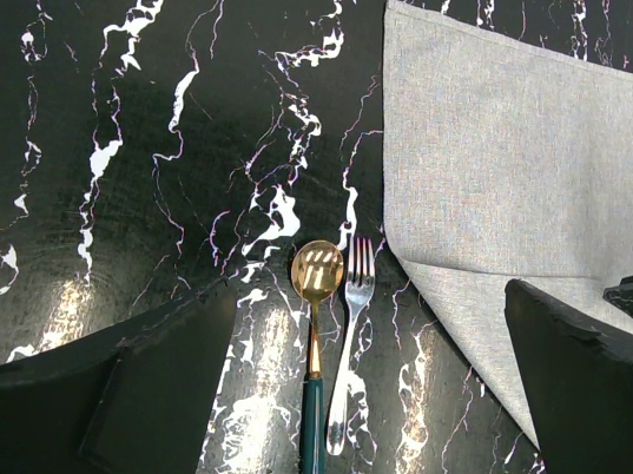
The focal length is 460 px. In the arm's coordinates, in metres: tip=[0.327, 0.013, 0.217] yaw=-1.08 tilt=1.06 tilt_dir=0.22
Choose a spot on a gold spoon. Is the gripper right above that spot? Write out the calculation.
Gold spoon: at (318, 262)
Spot straight below the gripper: (253, 286)
Offset right in the image ≈ 0.043 m
Offset up in the image ≈ 0.018 m
Image right, in the arm's axes = (cos(yaw), sin(yaw)) = (cos(-1.08), sin(-1.08)) = (0.471, -0.882)
Image up, in the arm's axes = (-sin(yaw), cos(yaw)) = (0.882, 0.471)
Move = offset right · image right + offset up · image up = 0.043 · (0.471, -0.882) + 0.018 · (0.882, 0.471) = (0.036, -0.029) m
Target = tip + move = (0.327, 0.013) + (0.036, -0.029) = (0.363, -0.016) m
Distance to move = √(0.036² + (-0.029)²) = 0.046 m
Lined up (within 0.02 m)? 0.046 ≥ 0.02, so no
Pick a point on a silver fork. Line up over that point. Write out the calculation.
Silver fork: at (360, 276)
Spot straight below the gripper: (253, 286)
Offset right in the image ≈ 0.081 m
Offset up in the image ≈ 0.009 m
Image right, in the arm's axes = (cos(yaw), sin(yaw)) = (cos(-1.08), sin(-1.08)) = (0.471, -0.882)
Image up, in the arm's axes = (-sin(yaw), cos(yaw)) = (0.882, 0.471)
Move = offset right · image right + offset up · image up = 0.081 · (0.471, -0.882) + 0.009 · (0.882, 0.471) = (0.046, -0.067) m
Target = tip + move = (0.327, 0.013) + (0.046, -0.067) = (0.373, -0.054) m
Distance to move = √(0.046² + (-0.067)²) = 0.081 m
Already lined up (within 0.02 m)? 0.081 ≥ 0.02, so no
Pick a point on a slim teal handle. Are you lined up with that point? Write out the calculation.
Slim teal handle: at (312, 439)
Spot straight below the gripper: (253, 286)
Offset right in the image ≈ 0.046 m
Offset up in the image ≈ -0.111 m
Image right, in the arm's axes = (cos(yaw), sin(yaw)) = (cos(-1.08), sin(-1.08)) = (0.471, -0.882)
Image up, in the arm's axes = (-sin(yaw), cos(yaw)) = (0.882, 0.471)
Move = offset right · image right + offset up · image up = 0.046 · (0.471, -0.882) + (-0.111) · (0.882, 0.471) = (-0.076, -0.093) m
Target = tip + move = (0.327, 0.013) + (-0.076, -0.093) = (0.251, -0.080) m
Distance to move = √((-0.076)² + (-0.093)²) = 0.120 m
Lined up (within 0.02 m)? 0.120 ≥ 0.02, so no
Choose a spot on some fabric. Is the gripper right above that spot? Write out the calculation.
Fabric: at (559, 171)
Spot straight below the gripper: (253, 286)
Offset right in the image ≈ 0.306 m
Offset up in the image ≈ 0.121 m
Image right, in the arm's axes = (cos(yaw), sin(yaw)) = (cos(-1.08), sin(-1.08)) = (0.471, -0.882)
Image up, in the arm's axes = (-sin(yaw), cos(yaw)) = (0.882, 0.471)
Move = offset right · image right + offset up · image up = 0.306 · (0.471, -0.882) + 0.121 · (0.882, 0.471) = (0.251, -0.213) m
Target = tip + move = (0.327, 0.013) + (0.251, -0.213) = (0.578, -0.200) m
Distance to move = √(0.251² + (-0.213)²) = 0.329 m
Lined up (within 0.02 m)? 0.329 ≥ 0.02, so no
